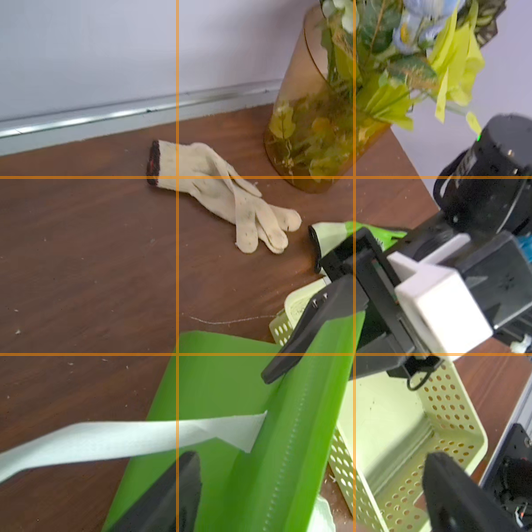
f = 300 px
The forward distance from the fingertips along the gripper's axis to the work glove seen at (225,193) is 0.359 meters.
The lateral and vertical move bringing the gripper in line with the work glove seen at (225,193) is 0.115 meters to the left and 0.008 meters up.
